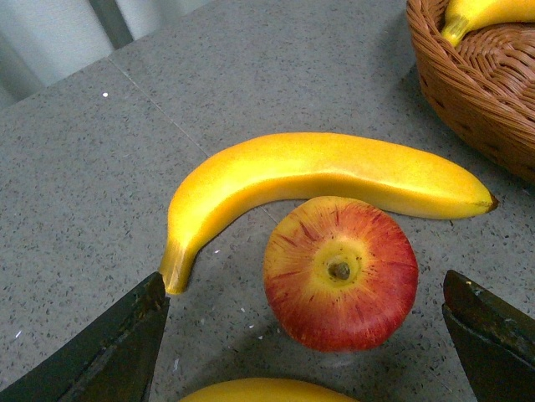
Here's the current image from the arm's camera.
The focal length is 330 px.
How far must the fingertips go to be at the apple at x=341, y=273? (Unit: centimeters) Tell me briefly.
3 centimetres, roughly.
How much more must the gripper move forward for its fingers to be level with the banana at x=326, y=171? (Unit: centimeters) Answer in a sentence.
That'd be 9 centimetres.
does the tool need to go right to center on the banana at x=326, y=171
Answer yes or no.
yes
